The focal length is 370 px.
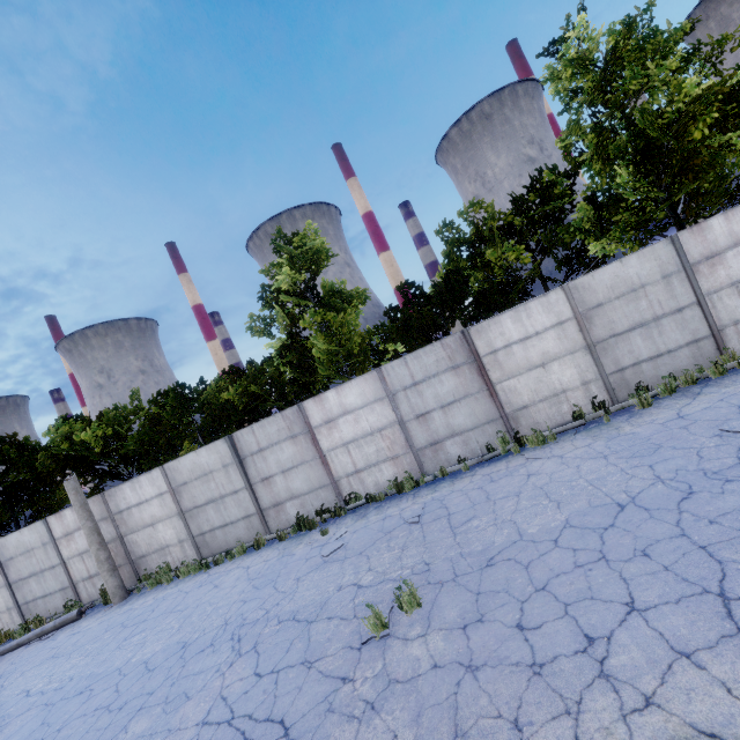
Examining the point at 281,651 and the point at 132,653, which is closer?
the point at 281,651

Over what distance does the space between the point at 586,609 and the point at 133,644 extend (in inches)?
404

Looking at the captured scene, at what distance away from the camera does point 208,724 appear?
5.28 m

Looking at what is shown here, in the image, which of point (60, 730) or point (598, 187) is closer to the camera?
point (60, 730)

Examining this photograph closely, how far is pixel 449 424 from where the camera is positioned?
11.3 meters

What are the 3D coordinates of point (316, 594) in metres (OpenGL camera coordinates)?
(-1.09, -4.56, -7.50)

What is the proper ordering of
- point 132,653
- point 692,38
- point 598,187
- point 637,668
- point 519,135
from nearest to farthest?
point 637,668, point 132,653, point 598,187, point 519,135, point 692,38

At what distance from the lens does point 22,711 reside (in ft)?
26.7

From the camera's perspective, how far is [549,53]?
41.7ft

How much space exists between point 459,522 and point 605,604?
3.63 m

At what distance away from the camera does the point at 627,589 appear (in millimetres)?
4438

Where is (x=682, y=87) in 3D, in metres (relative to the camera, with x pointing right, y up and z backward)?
(8.39, 7.58, -9.92)

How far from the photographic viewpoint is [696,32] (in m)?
75.9

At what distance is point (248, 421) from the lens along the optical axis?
53.0ft

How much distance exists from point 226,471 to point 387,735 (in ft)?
33.9

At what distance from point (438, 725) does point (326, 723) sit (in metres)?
1.49

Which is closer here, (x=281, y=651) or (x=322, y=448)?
(x=281, y=651)

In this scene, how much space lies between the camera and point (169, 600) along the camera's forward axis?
428 inches

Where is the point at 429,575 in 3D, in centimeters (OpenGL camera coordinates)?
(104, -359, -646)

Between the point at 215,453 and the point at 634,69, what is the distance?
18767 millimetres

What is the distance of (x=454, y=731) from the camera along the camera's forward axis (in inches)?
146

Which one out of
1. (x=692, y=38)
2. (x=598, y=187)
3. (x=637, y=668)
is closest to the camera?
(x=637, y=668)

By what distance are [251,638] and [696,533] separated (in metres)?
7.43
